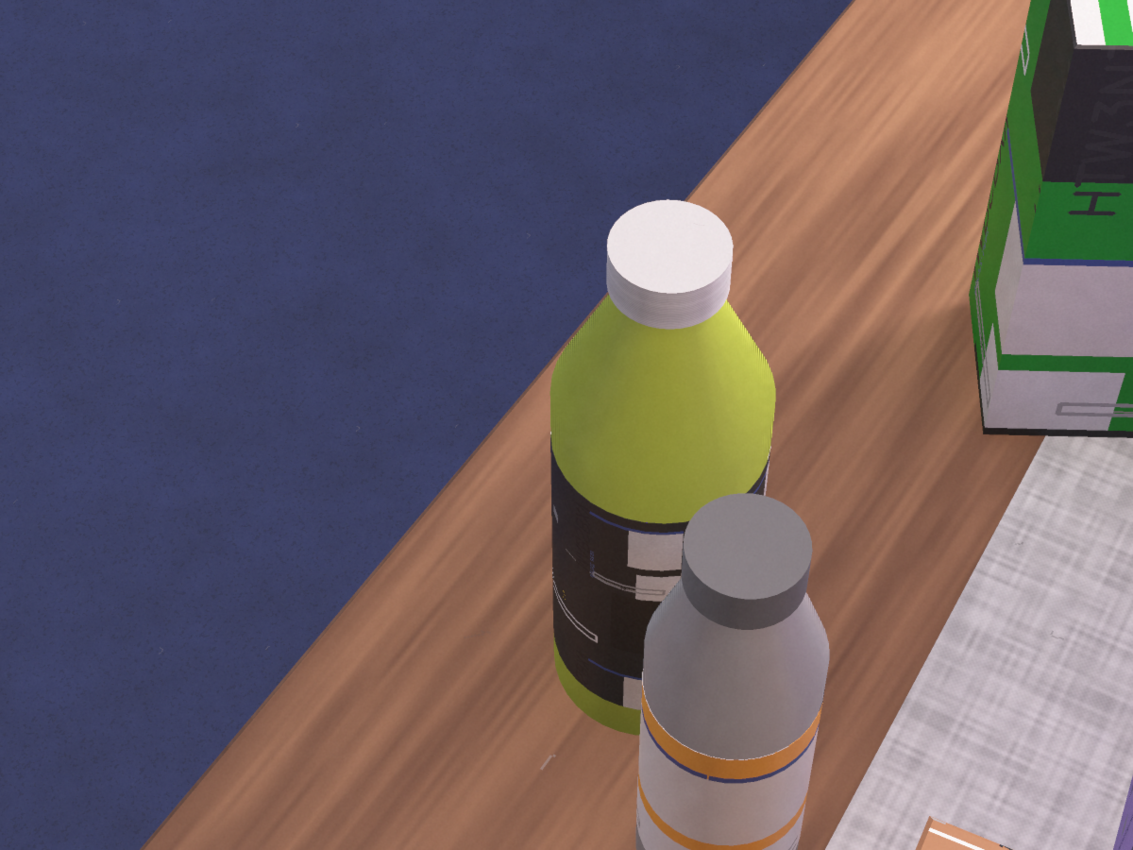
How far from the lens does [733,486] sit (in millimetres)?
571

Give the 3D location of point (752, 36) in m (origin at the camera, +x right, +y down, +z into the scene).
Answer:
(0.153, -0.319, 1.840)

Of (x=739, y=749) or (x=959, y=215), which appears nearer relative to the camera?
(x=739, y=749)

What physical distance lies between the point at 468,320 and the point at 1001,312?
98.1 centimetres

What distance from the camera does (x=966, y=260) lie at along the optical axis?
774mm

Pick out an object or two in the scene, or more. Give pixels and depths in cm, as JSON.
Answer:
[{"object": "bottle", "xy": [647, 443], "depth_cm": 55.5}]

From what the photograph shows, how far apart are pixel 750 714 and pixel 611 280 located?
110 millimetres

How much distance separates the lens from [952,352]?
2.456 ft

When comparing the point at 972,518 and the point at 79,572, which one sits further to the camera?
the point at 79,572

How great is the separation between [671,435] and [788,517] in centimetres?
4.2

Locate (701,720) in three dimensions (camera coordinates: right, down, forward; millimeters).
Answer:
(33, 72, 544)

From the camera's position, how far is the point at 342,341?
164.2cm

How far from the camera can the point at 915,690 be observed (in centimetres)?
66.7

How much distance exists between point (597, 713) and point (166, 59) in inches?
50.09

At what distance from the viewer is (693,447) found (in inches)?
21.87

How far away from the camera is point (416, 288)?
65.86 inches

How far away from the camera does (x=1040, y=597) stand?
0.687 m

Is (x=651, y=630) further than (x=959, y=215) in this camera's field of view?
No
